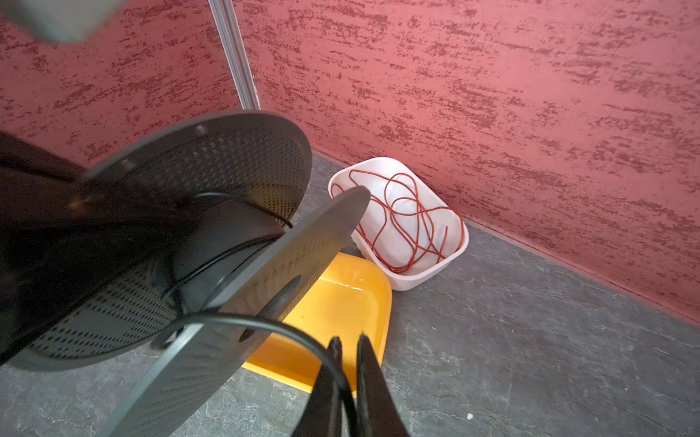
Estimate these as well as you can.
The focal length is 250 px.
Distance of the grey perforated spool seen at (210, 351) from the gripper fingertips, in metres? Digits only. 0.055
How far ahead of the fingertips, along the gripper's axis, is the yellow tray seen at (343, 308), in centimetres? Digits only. 21.2
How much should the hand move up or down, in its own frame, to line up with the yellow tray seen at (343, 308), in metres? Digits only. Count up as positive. -0.205
